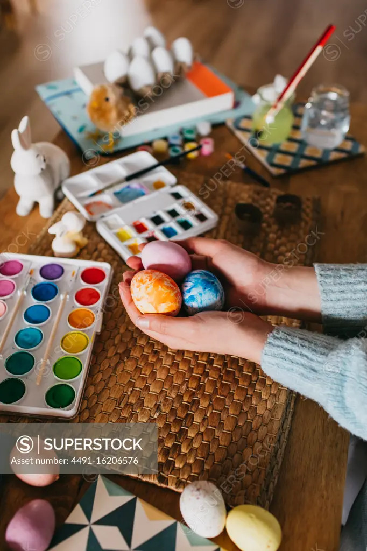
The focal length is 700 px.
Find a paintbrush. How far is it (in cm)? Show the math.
Pixel: (142, 172)
Edge pixels: (79, 196), (201, 145)
Apparent size = √((201 - 79)² + (196 - 145)²) = 132 px
True size ≈ 18.5 cm
Depth = focal length · true size / apparent size = 700 · 18.5 / 132 = 98.1 cm
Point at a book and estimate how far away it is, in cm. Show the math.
Pixel: (93, 140)
Edge pixels: (55, 117), (252, 111)
Apparent size = √((252 - 55)² + (117 - 111)²) = 197 px
True size ≈ 30.8 cm
Depth = focal length · true size / apparent size = 700 · 30.8 / 197 = 109.4 cm
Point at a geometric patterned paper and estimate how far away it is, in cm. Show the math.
Pixel: (292, 147)
Edge pixels: (228, 127), (362, 154)
Apparent size = √((362 - 228)² + (154 - 127)²) = 137 px
True size ≈ 20.7 cm
Depth = focal length · true size / apparent size = 700 · 20.7 / 137 = 105.8 cm
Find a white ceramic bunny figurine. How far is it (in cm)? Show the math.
Pixel: (37, 170)
Edge pixels: (27, 117), (43, 217)
Apparent size = √((43 - 27)² + (217 - 117)²) = 101 px
True size ≈ 13.3 cm
Depth = focal length · true size / apparent size = 700 · 13.3 / 101 = 92.2 cm
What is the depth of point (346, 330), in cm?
83.4
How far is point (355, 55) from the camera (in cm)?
147.7
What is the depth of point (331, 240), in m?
0.950
